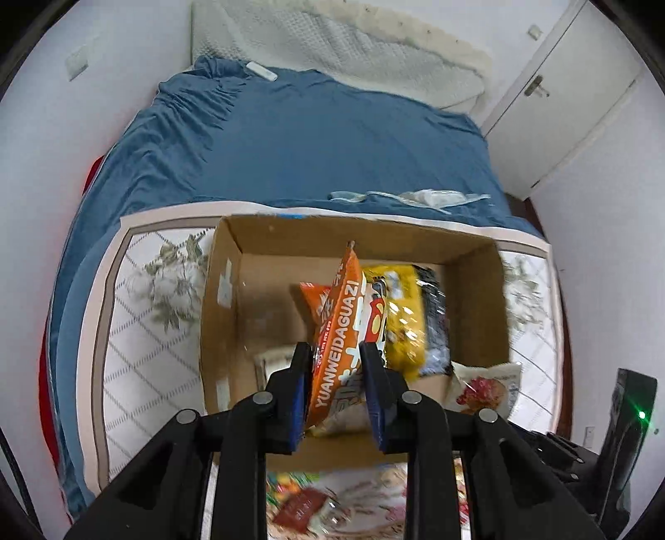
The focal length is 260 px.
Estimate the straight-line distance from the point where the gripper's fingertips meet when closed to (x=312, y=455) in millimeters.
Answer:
181

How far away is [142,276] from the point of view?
280 millimetres

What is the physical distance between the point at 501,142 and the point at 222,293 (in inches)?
74.24

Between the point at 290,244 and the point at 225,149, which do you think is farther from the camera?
the point at 225,149

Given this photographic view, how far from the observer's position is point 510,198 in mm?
1724

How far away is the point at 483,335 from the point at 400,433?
11.99 inches

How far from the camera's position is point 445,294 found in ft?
1.21

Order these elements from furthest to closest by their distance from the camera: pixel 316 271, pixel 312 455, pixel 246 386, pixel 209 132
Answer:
pixel 209 132, pixel 316 271, pixel 246 386, pixel 312 455

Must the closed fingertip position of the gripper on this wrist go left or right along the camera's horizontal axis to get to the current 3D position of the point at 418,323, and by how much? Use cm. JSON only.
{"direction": "right", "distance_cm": 10.6}

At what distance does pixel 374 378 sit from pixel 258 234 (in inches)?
8.93

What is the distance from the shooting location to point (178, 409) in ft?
0.81

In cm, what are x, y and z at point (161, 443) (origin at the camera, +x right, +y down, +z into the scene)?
(-4.8, 4.5, 4.8)

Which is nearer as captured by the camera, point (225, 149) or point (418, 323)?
point (418, 323)

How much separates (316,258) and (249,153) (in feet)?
1.73

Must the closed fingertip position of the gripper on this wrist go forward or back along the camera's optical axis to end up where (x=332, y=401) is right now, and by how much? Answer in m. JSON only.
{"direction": "back", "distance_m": 0.037}

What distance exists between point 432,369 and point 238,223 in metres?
0.29

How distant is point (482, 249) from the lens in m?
0.30

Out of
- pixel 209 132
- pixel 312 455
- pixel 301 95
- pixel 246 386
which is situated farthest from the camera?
pixel 301 95

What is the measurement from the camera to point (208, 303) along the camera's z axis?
21.5 centimetres

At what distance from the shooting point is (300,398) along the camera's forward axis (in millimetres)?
82

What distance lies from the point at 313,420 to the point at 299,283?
0.732 ft

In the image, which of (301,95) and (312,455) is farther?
(301,95)

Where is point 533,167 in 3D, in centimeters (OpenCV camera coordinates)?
(157.3, -90.6, 141.9)

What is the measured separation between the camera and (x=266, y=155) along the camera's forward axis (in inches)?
26.60

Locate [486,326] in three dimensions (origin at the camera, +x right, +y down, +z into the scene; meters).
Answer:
(0.205, 0.061, 0.301)

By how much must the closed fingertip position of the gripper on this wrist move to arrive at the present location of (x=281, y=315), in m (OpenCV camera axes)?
(-0.069, 0.009, 0.192)

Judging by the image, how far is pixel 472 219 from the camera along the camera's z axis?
406 mm
